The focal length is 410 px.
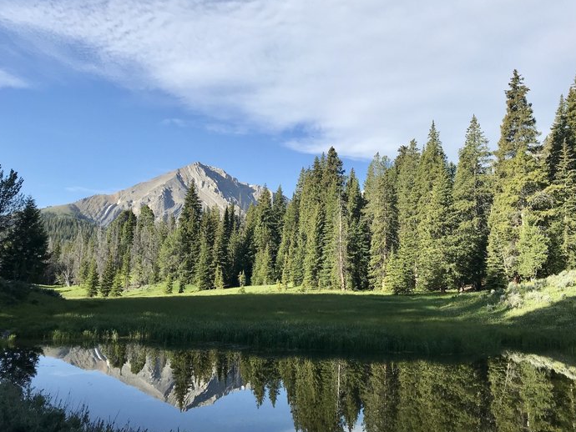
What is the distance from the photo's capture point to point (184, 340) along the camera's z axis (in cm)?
2602

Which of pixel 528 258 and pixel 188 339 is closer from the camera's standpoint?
pixel 188 339

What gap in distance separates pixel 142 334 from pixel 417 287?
4210 centimetres

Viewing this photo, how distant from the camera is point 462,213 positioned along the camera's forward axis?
5370 centimetres

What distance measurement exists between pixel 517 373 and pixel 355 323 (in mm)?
10910

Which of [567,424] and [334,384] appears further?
[334,384]

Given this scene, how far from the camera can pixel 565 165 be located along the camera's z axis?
152ft

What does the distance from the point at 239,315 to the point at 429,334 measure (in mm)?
14833

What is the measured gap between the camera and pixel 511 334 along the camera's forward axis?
24912mm

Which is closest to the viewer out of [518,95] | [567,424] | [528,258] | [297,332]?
[567,424]

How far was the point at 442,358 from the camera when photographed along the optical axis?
71.6 feet

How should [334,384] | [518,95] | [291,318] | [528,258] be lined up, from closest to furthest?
[334,384]
[291,318]
[528,258]
[518,95]

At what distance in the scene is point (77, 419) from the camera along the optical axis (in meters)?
9.50

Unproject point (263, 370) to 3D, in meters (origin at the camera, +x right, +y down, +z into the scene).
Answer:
(-1.17, 7.39, 19.58)

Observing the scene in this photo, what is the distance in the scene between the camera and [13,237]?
5902cm

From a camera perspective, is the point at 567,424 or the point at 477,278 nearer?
the point at 567,424

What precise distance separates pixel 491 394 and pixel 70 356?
20.5 meters

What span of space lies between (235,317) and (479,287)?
36379 millimetres

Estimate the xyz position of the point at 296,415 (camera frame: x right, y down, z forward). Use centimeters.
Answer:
(31, 697, 1428)

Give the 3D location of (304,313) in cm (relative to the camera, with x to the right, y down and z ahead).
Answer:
(138, 817, 3440)

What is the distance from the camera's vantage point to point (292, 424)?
1362 cm

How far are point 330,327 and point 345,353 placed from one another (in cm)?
318

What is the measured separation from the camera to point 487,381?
17.4m
